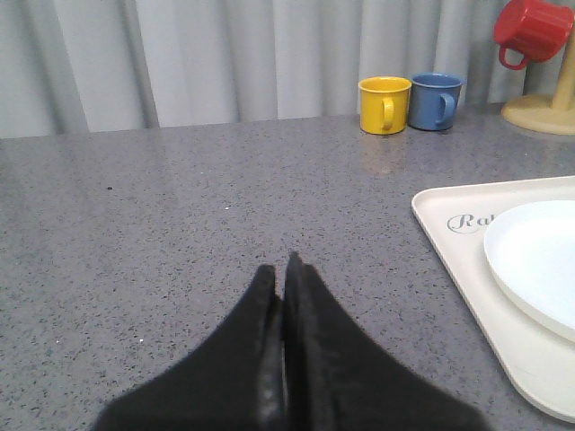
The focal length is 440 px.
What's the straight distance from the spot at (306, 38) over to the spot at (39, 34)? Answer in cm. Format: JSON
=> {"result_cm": 40.7}
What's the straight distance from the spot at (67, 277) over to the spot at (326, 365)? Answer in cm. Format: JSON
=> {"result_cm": 39.2}
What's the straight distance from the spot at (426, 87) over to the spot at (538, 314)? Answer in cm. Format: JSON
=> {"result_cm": 39.1}
